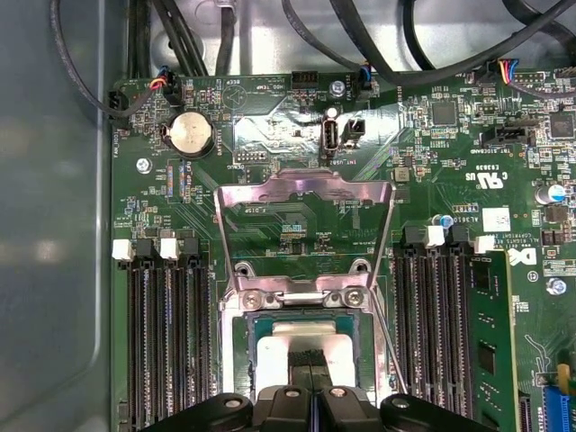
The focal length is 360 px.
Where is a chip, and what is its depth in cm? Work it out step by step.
Pixel: (443, 110)
Edge pixels: (432, 113), (455, 113)
Apparent span = 455 − 432 = 23 px
Real span ≈ 1.1 cm
Distance = focal length × real span ÷ apparent span = 360 × 1.1 ÷ 23 = 17.2 cm
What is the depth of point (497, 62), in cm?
16.1
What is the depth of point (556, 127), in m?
0.173
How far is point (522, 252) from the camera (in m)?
0.170
